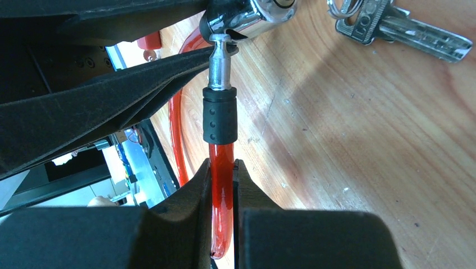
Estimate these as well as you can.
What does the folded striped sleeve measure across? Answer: No folded striped sleeve in view, so I can't say.
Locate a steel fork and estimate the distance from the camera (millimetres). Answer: I can't answer that: there isn't a steel fork in the photo.
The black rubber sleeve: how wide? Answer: approximately 16 mm
